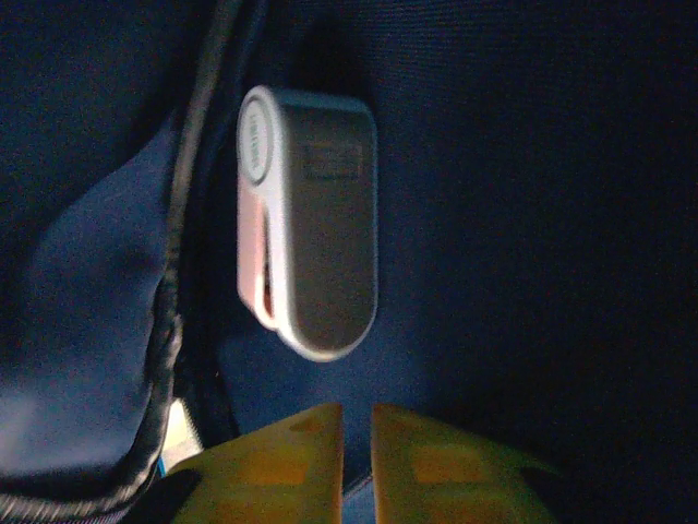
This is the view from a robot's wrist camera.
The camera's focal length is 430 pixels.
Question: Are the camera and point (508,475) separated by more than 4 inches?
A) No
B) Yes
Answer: A

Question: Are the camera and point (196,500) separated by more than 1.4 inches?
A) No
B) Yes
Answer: B

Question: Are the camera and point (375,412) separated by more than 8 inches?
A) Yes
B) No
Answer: B

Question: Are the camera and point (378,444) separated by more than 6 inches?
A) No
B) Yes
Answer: A

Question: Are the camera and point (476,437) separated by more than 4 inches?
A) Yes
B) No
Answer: B

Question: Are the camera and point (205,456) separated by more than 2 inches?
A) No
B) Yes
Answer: B

